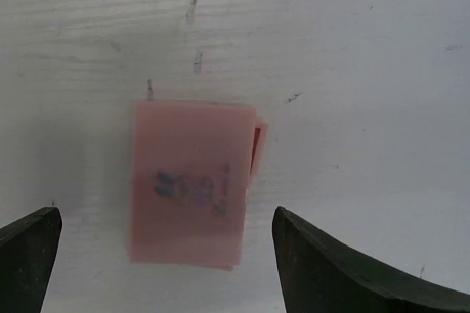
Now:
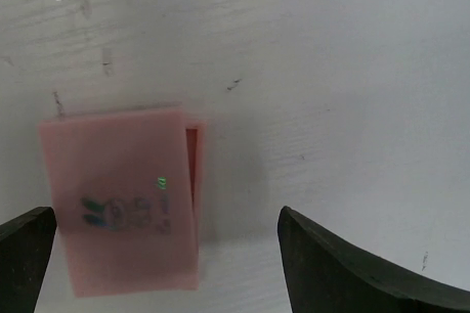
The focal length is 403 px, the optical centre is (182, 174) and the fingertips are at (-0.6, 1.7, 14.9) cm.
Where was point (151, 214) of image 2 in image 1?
[212, 194]
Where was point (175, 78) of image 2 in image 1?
[249, 84]
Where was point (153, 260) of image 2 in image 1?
[204, 236]
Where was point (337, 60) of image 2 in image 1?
[375, 91]
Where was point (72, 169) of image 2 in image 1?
[155, 145]
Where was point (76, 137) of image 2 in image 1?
[165, 118]
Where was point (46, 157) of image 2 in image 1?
[136, 131]
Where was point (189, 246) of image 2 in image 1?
[237, 228]
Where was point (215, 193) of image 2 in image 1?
[263, 187]
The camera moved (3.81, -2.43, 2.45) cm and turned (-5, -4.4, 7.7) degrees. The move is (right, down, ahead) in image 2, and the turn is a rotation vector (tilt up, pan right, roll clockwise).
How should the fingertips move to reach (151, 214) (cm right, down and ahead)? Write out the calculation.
In image 1: (212, 194)
Lens distortion: small
With the camera's turn undone = (212, 194) rotated by (5, 4.4, -7.7) degrees = (243, 153)
Parallax in x = 243 - 151 = 92 px
Pixels from centre = 243 - 182 = 61 px
Depth = (focal length * move right - pixels from centre * move ahead) / parallax = (403 * 3.81 - 61 * 2.45) / 92 = (1535.43 - 149.45) / 92 = 1385.98 / 92 = 15.1 cm
Right of the camera = (x - centre x) * depth / focal length = (151 - 182) * 15.1 / 403 = -1.2 cm
Down from the camera = (y - centre y) * depth / focal length = (214 - 174) * 15.1 / 403 = 1.5 cm
From the fingertips = (right, down, depth) - fingertips = (-1.2, 1.5, 15.1) - (-0.6, 1.7, 14.9) = (-0.6, -0.2, 0.2) cm
Would closing now pinch that exact spot? yes
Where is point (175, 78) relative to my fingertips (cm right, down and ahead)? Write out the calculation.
In image 1: (249, 84)
Lens distortion: small
With the camera's turn undone = (249, 84) rotated by (5, 4.4, -7.7) degrees = (268, 34)
Parallax in x = 268 - 175 = 93 px
Pixels from centre = 268 - 182 = 86 px
Depth = (focal length * move right - pixels from centre * move ahead) / parallax = (403 * 3.81 - 86 * 2.45) / 93 = (1535.43 - 210.7) / 93 = 1324.73 / 93 = 14.2 cm
Right of the camera = (x - centre x) * depth / focal length = (175 - 182) * 14.2 / 403 = -0.2 cm
Down from the camera = (y - centre y) * depth / focal length = (78 - 174) * 14.2 / 403 = -3.4 cm
From the fingertips = (right, down, depth) - fingertips = (-0.2, -3.4, 14.2) - (-0.6, 1.7, 14.9) = (0.4, -5.1, -0.7) cm
Would closing now pinch that exact spot? no
